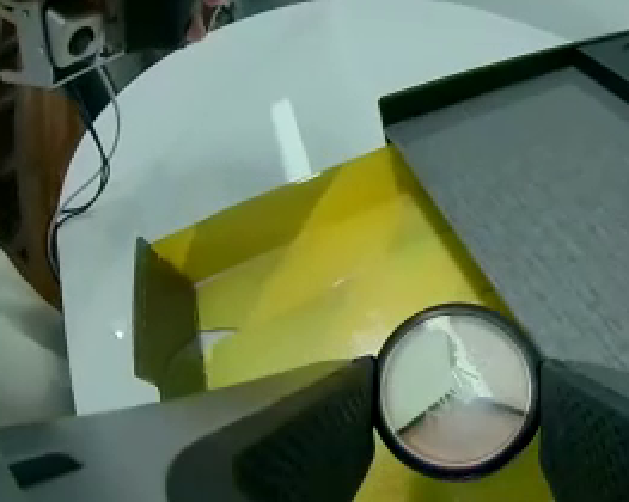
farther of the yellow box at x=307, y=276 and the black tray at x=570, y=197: The yellow box.
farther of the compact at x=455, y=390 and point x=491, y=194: Point x=491, y=194.
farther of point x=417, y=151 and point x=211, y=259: Point x=211, y=259.
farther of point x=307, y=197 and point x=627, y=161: Point x=307, y=197.
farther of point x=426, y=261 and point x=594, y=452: Point x=426, y=261.
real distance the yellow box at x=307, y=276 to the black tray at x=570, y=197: 0.154 meters.
